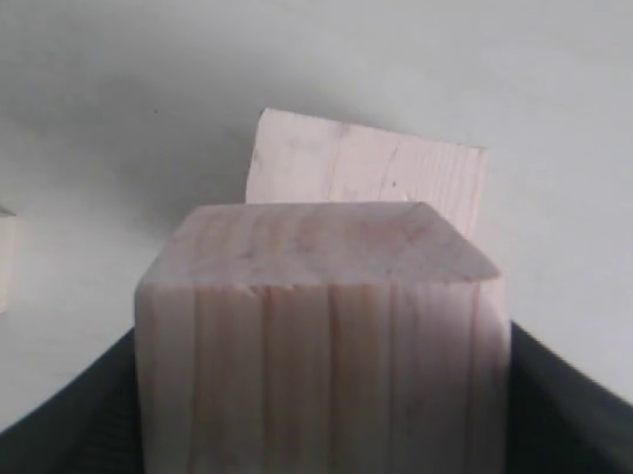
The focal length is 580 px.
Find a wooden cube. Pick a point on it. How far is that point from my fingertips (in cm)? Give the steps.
Where the fingertips would meet: pixel (316, 359), depth: about 12.0 cm
Wooden cube: pixel (322, 342), depth: about 8.9 cm
Ahead = object depth - fingertip depth = 8.9 - 12.0 = -3.1 cm
Right of the fingertips: about 0.1 cm
Down from the fingertips: about -1.1 cm
Straight-line distance = sqrt(ahead^2 + right^2 + down^2) = sqrt((-3.1)^2 + 0.1^2 + (-1.1)^2) = 3.3 cm
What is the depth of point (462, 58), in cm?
26.8
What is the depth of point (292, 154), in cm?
19.2
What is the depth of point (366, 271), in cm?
9.5
